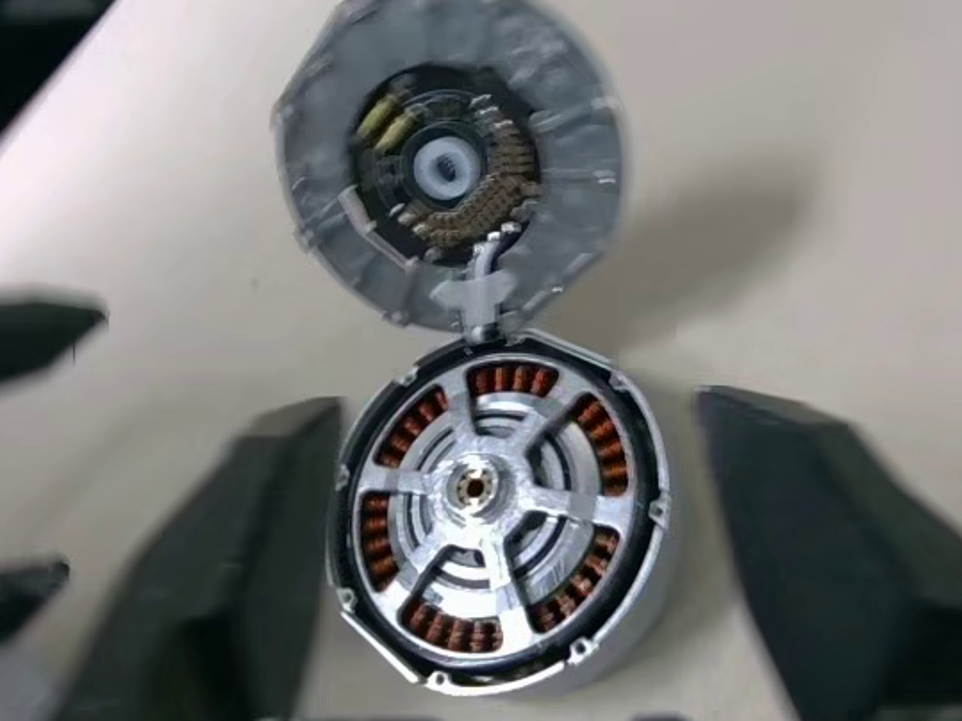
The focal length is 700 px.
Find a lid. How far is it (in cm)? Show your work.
Position in the image: (445, 116)
Opposite edges: (316, 43), (589, 262)
Span in pixels = √((589 − 316)² + (262 − 43)²) = 350 px
True span ≈ 8.6 cm
Distance from the camera = focal length × true span ÷ span in pixels = 700 × 8.6 ÷ 350 = 17.2 cm
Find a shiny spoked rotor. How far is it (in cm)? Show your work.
Position in the image: (505, 507)
Opposite edges: (477, 348), (520, 688)
Span in pixels = √((520 − 477)² + (688 − 348)²) = 343 px
True span ≈ 8.5 cm
Distance from the camera = focal length × true span ÷ span in pixels = 700 × 8.5 ÷ 343 = 17.3 cm
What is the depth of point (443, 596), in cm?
17.3
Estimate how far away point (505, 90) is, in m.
0.164
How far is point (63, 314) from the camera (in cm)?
20.6
